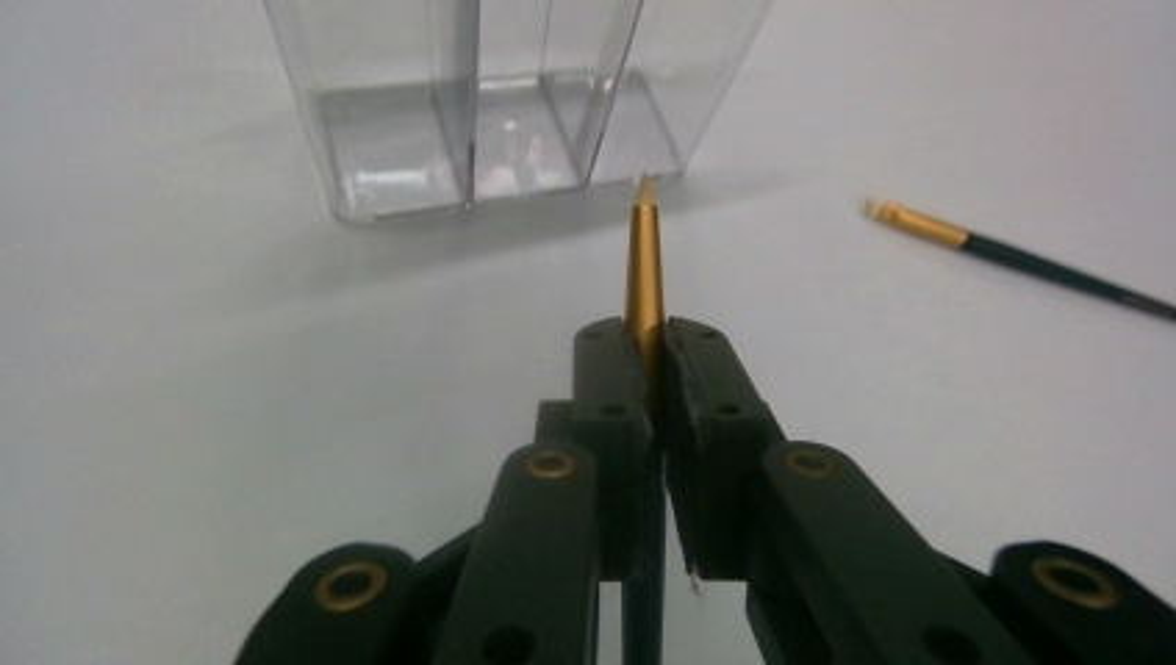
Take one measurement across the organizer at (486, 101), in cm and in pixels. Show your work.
Physical size ~ 12.5 cm
Edge pixels: (300, 110), (714, 110)
Size in the image = 714 - 300 = 414 px
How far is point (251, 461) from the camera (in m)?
0.157
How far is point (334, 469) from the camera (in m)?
0.161
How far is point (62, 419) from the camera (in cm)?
15.3
